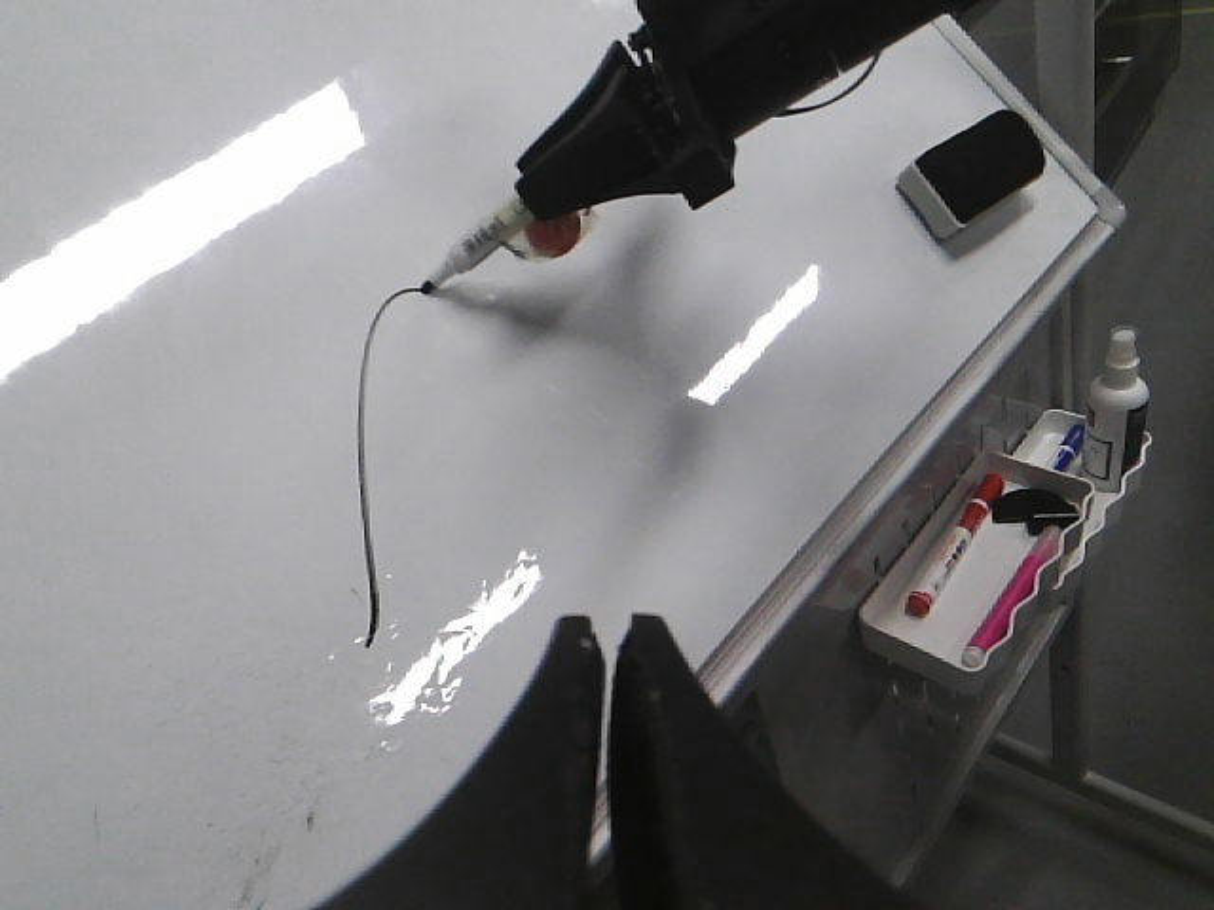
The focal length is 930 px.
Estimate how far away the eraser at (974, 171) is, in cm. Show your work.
Physical size ≈ 5.2 cm
Edges: (951, 138), (996, 204)
Size in the image = sqrt((996 - 951)^2 + (204 - 138)^2) = 80 px
Depth = focal length * physical size / size in the image = 930 * 5.2 / 80 = 60.5 cm
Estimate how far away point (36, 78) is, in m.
0.391
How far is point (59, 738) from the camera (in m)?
0.332
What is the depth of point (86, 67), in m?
0.402
